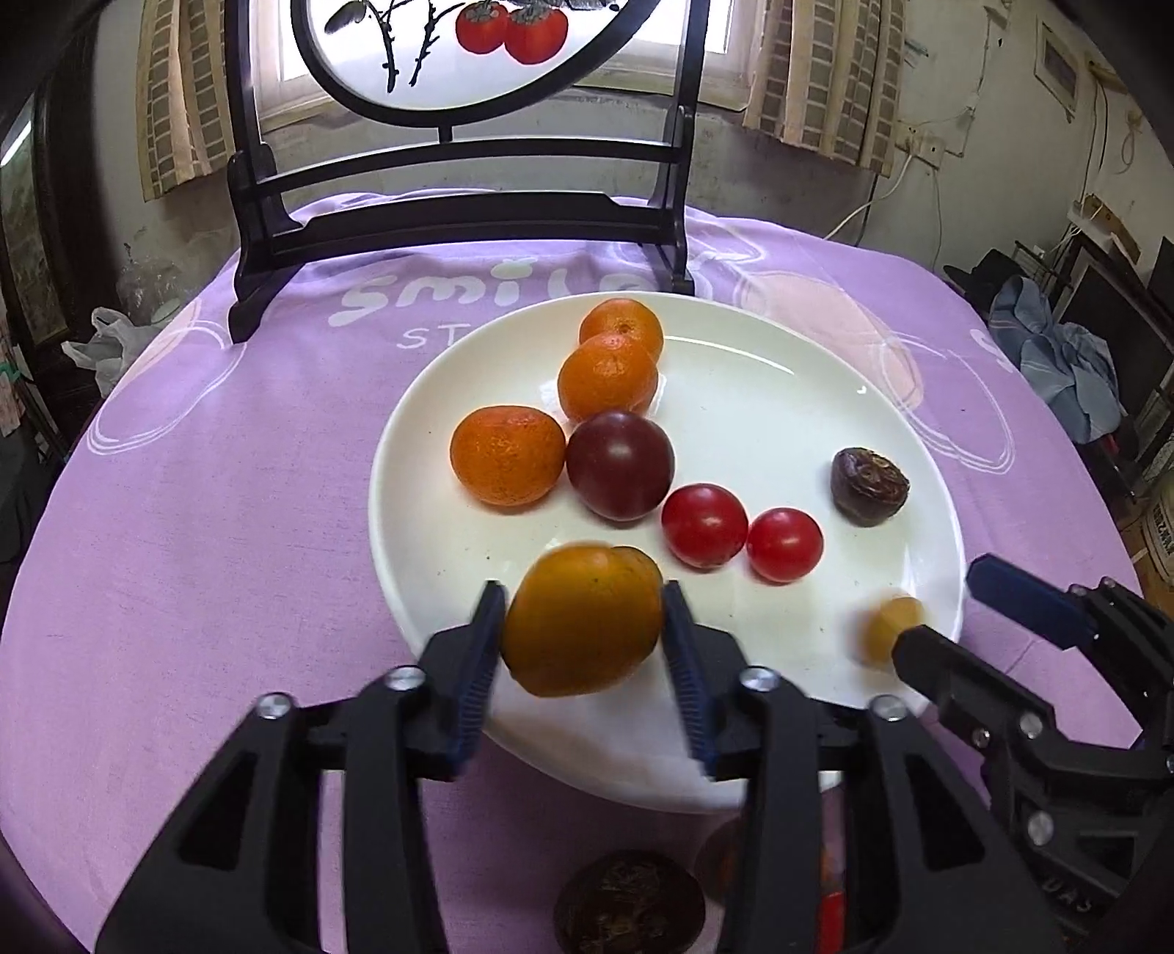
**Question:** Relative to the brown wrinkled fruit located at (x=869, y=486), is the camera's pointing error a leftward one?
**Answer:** yes

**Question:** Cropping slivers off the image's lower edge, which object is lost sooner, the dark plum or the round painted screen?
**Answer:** the dark plum

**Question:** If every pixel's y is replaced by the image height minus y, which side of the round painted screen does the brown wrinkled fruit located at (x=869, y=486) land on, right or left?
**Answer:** right

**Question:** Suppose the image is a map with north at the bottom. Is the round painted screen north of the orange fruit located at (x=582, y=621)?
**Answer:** no

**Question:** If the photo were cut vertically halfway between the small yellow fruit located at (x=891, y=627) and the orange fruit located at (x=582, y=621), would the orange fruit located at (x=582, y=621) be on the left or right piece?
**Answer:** left

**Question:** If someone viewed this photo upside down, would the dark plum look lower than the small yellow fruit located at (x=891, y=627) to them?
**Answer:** yes

